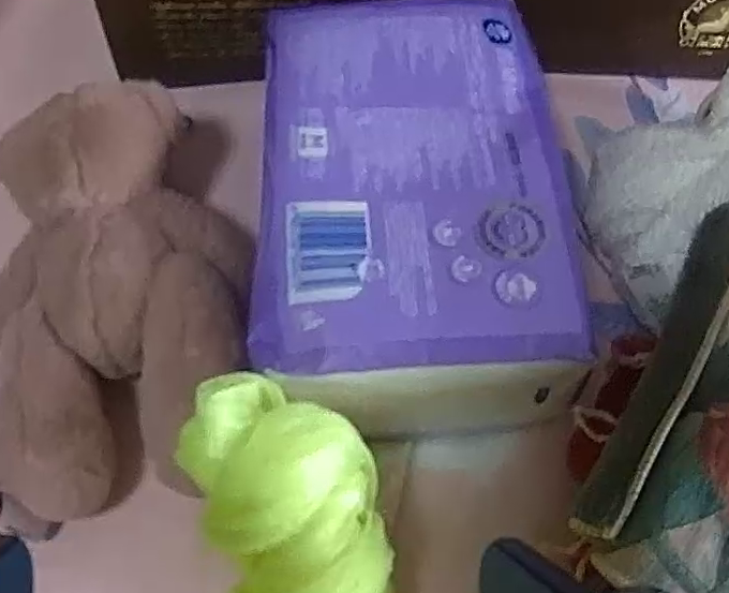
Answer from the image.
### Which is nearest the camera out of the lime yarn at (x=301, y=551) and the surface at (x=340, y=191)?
the lime yarn at (x=301, y=551)

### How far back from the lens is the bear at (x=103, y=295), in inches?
about 9.6 inches

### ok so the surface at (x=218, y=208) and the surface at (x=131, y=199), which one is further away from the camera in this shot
the surface at (x=218, y=208)

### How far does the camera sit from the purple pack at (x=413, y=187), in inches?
about 9.8 inches

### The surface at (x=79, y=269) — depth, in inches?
about 9.7 inches

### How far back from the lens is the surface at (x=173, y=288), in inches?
about 9.7 inches

